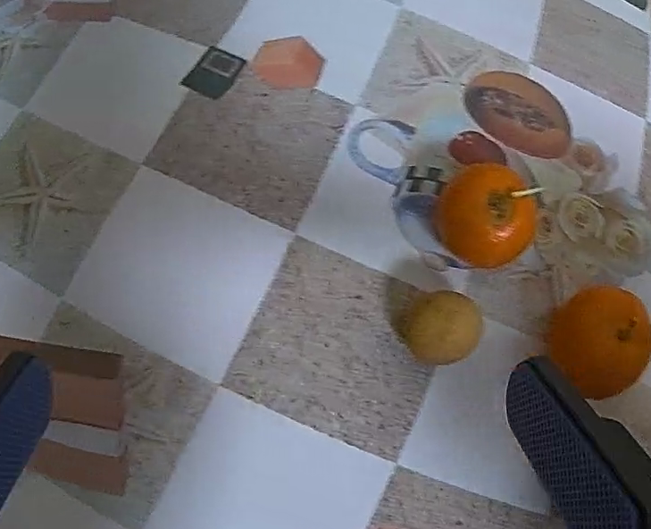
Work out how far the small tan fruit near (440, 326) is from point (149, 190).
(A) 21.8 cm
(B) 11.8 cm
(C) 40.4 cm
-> (B)
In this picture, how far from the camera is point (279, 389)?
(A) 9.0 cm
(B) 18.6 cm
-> (B)
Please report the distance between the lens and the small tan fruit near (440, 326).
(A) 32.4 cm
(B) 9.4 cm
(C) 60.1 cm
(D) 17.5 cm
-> (D)
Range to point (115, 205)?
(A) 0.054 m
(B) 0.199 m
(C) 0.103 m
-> (B)
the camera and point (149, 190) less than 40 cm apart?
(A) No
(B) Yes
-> (B)
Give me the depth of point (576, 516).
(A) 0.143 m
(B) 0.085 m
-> (B)
